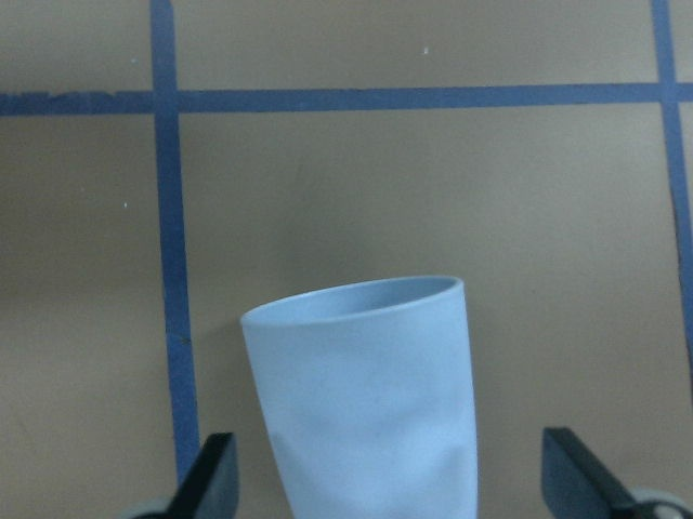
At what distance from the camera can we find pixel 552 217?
0.24 m

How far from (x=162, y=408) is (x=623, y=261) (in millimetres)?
220

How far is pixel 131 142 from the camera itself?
0.691 feet

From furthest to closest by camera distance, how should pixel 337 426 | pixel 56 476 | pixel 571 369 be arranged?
pixel 571 369, pixel 56 476, pixel 337 426

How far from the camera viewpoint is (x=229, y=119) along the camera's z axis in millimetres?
217

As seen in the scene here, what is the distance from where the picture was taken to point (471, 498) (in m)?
0.18

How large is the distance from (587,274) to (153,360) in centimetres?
19.9

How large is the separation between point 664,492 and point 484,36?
0.23m

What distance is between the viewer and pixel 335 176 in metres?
0.22

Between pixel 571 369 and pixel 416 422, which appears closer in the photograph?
pixel 416 422

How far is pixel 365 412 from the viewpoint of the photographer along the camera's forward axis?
14.9cm

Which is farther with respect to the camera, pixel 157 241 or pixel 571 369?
pixel 571 369

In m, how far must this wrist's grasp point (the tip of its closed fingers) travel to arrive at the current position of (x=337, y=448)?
0.02

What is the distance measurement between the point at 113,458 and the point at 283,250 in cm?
10.9

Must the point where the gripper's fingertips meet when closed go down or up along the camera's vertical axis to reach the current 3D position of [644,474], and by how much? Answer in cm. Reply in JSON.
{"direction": "down", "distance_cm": 4.3}

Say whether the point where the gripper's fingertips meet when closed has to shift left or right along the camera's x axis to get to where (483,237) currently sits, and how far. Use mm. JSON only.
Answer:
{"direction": "right", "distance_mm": 50}

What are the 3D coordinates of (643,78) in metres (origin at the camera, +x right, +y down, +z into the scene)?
(0.146, -0.091, 0.248)

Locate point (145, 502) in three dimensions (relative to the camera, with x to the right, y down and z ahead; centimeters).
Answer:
(-8.2, 9.8, 20.4)

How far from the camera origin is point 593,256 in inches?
9.40

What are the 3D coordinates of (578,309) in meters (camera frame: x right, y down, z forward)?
(0.109, 0.023, 0.237)

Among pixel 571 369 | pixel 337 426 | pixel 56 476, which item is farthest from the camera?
pixel 571 369

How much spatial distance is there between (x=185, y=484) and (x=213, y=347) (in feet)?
0.32

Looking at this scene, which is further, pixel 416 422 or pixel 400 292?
pixel 400 292

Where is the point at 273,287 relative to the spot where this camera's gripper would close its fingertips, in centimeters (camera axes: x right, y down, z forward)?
(-4.4, -4.7, 5.6)

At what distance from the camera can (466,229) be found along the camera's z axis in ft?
0.76

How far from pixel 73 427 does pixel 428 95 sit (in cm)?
20.8

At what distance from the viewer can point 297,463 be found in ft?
0.51
